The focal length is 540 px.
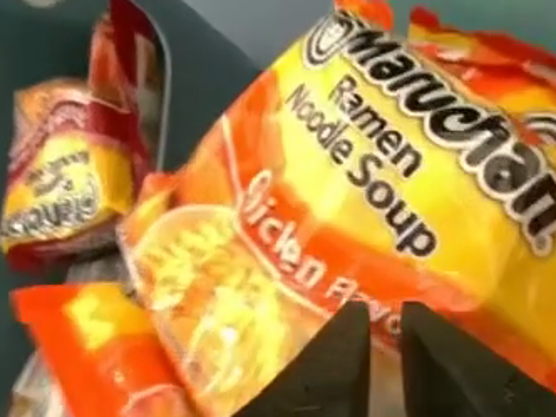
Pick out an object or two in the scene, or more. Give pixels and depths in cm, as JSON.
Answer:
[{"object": "top packet", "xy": [446, 225], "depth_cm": 10.9}]

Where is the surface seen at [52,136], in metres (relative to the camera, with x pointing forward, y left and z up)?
(0.281, 0.110, 0.035)

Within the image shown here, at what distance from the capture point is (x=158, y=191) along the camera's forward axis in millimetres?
173

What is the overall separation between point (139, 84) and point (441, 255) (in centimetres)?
18.7

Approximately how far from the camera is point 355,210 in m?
0.122

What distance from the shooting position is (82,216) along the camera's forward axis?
0.252 metres

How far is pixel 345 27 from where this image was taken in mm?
147

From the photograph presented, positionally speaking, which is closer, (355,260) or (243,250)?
(355,260)

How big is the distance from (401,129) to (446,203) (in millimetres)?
22

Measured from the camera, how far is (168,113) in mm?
236

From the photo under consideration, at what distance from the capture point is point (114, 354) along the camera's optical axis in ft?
0.505

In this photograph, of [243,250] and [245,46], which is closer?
[243,250]

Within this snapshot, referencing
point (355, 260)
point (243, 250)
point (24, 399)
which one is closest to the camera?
point (355, 260)

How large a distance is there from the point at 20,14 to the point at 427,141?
0.290m

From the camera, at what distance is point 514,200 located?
10.3 centimetres

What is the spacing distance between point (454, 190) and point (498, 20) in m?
0.087

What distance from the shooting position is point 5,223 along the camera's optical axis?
0.987 ft

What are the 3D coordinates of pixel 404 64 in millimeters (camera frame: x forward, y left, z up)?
(133, -31, 36)
